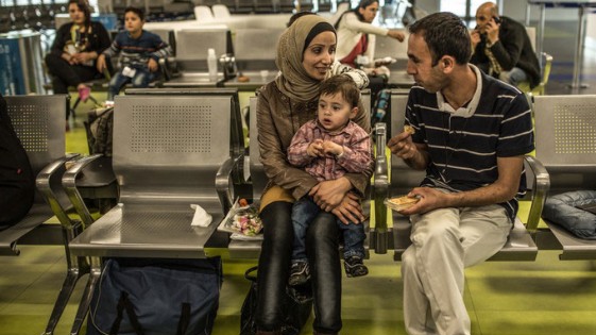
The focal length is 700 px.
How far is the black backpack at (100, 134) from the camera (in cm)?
405.9
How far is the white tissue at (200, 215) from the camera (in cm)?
309.8
